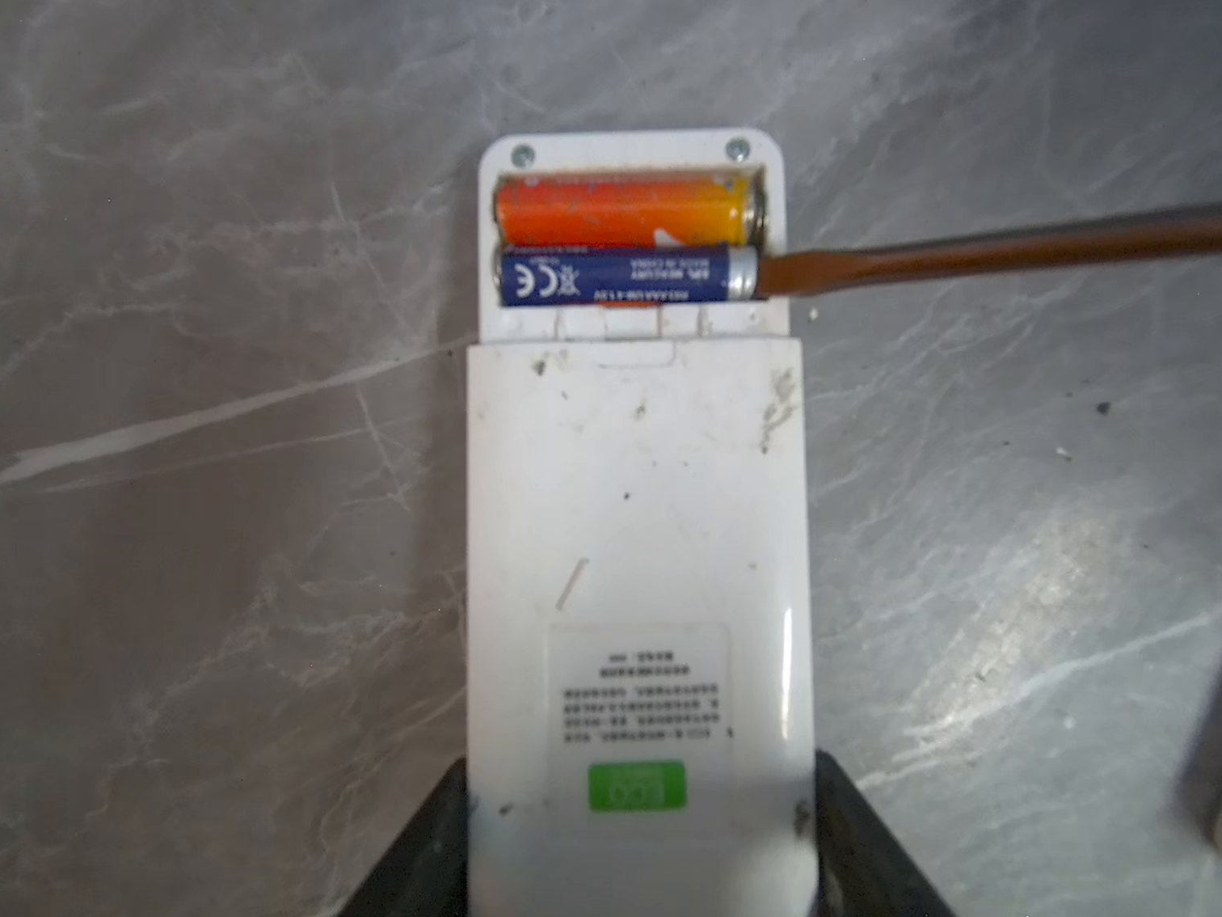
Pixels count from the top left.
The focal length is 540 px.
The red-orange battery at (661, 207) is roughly 1.2 centimetres across.
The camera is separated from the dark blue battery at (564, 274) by 9.0 centimetres.
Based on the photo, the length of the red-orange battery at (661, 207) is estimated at 4.6 centimetres.
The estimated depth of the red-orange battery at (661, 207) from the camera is 9.1 centimetres.
